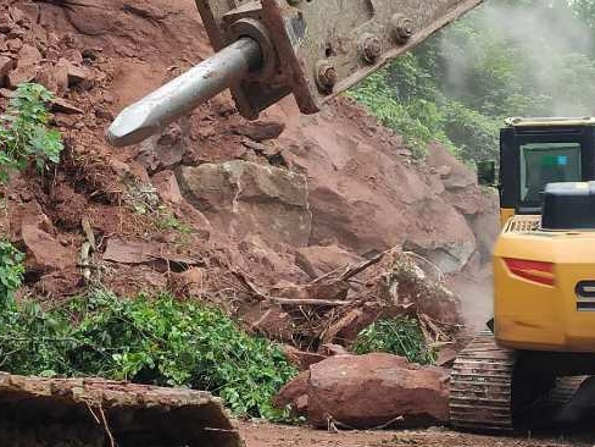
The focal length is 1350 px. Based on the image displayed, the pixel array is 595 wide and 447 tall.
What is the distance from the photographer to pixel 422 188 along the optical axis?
18363 millimetres

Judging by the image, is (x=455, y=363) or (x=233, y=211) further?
(x=233, y=211)

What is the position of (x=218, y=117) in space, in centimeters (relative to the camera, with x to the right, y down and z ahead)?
(-88, -118, 1506)

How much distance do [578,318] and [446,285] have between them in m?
8.27

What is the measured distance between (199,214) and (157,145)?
2.83 ft

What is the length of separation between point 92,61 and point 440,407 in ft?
20.4

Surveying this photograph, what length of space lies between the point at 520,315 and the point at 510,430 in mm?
1083

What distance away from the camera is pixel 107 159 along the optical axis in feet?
43.0

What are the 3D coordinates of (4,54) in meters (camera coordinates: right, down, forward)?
(-2.93, -1.69, 13.34)

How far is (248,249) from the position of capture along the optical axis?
1395cm

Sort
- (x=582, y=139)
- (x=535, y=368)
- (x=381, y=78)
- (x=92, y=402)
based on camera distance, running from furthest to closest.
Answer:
(x=381, y=78) → (x=582, y=139) → (x=535, y=368) → (x=92, y=402)

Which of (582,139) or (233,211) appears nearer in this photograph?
(582,139)

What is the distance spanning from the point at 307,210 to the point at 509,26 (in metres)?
16.1

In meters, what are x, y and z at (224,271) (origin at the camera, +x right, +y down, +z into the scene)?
(-0.70, 0.46, 12.94)

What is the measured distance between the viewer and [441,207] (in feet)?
61.2

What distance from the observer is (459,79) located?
26.0 meters

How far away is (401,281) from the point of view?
1236 cm

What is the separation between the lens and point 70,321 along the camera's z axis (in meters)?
10.9

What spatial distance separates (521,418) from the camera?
1010 cm

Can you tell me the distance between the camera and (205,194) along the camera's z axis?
14.3 metres

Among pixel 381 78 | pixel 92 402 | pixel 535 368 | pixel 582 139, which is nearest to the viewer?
pixel 92 402

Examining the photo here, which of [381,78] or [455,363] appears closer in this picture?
[455,363]

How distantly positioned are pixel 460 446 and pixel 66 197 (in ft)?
17.1
